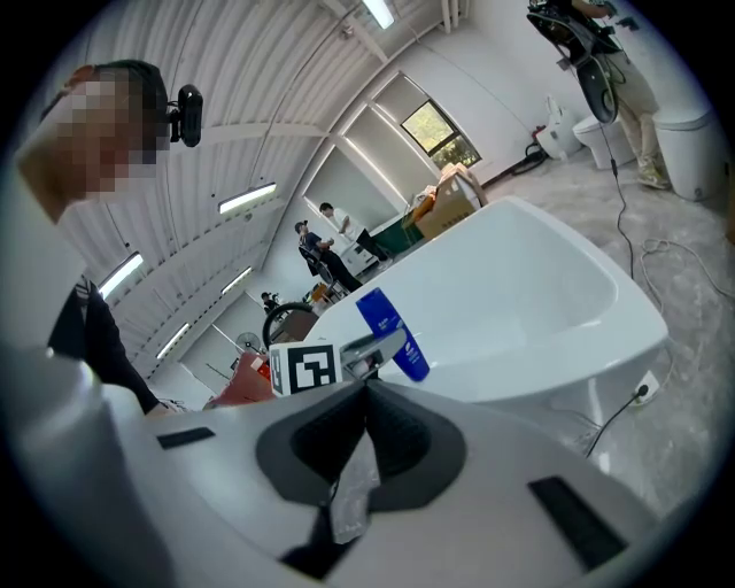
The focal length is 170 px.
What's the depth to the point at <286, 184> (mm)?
Looks like 3273 millimetres.
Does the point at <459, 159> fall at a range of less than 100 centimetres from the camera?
no
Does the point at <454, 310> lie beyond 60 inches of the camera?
no
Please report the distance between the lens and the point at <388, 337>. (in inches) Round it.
10 inches.
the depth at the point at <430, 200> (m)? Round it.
Around 1.80 metres.
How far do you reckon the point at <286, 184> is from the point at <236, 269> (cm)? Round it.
Around 265 centimetres.
